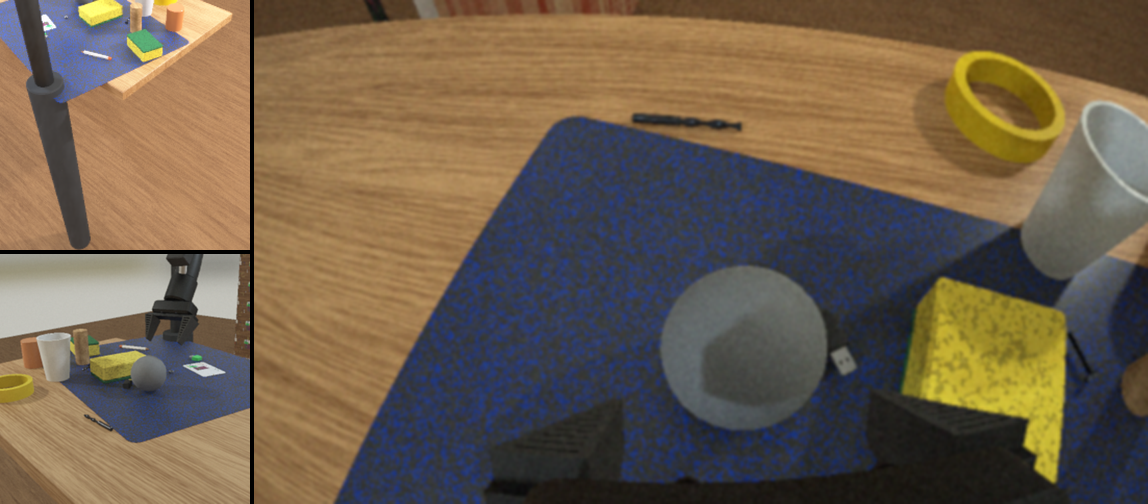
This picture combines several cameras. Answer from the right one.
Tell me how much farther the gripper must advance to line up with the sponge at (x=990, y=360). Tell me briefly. Around 5.3 centimeters forward.
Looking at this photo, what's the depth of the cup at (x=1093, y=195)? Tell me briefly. About 18.1 centimeters from the camera.
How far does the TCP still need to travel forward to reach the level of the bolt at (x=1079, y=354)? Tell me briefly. Close to 7.6 centimeters.
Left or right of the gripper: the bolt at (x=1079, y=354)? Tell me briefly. Should be right.
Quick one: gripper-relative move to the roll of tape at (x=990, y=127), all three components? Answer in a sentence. Shift 18.2 centimeters to the right, 11.0 centimeters up and 15.4 centimeters forward.
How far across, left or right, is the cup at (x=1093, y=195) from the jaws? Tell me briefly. Estimate: 17.8 centimeters to the right.
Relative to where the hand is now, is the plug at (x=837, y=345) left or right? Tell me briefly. Looks like right.
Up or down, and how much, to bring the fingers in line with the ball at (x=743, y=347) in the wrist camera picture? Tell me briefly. Roughly 1.2 centimeters up.
